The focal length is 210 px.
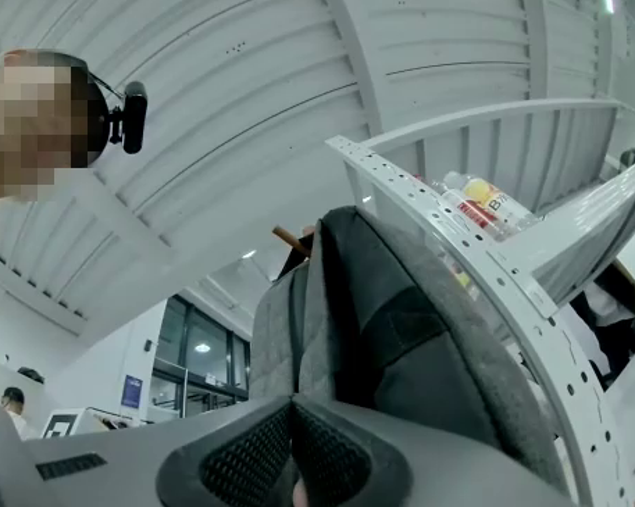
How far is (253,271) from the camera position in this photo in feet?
12.526

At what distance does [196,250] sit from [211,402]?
3727 mm

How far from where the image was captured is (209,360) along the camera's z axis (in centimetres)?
372.6

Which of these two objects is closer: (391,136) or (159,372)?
(391,136)

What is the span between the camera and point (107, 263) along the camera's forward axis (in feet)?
4.499

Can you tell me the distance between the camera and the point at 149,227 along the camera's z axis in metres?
1.345

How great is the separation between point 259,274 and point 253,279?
178mm

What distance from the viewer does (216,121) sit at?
1.114 meters

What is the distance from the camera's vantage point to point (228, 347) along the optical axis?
14.561 feet

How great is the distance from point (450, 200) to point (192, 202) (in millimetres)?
1556

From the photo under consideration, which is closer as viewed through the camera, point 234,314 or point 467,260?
point 467,260

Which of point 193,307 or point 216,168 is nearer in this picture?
point 216,168

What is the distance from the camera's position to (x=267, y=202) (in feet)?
4.808

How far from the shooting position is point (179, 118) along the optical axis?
103.0cm

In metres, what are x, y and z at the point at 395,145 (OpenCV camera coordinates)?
(0.183, -0.256, 0.470)

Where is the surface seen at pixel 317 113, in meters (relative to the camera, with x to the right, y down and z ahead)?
(0.014, -0.897, 1.251)

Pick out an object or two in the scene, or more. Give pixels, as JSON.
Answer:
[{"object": "backpack", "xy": [405, 331]}]

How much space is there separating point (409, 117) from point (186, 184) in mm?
1627
